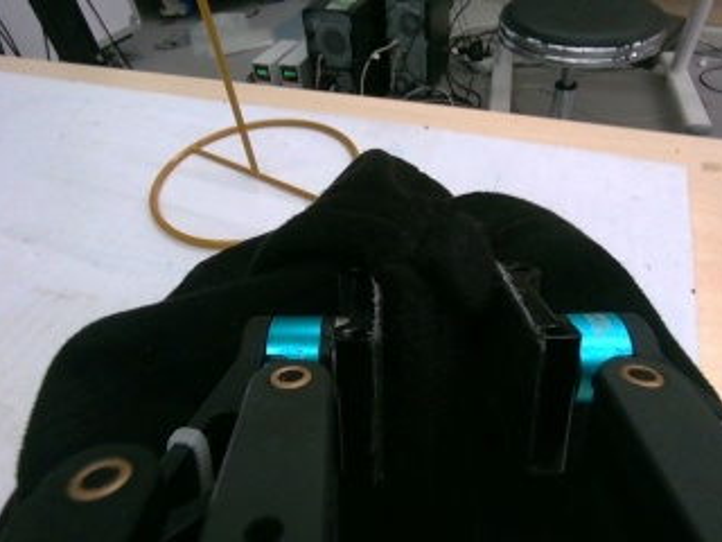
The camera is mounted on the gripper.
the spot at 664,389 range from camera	64 mm
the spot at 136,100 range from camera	493 mm
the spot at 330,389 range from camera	66 mm
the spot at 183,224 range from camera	347 mm
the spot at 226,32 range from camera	2353 mm
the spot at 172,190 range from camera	377 mm
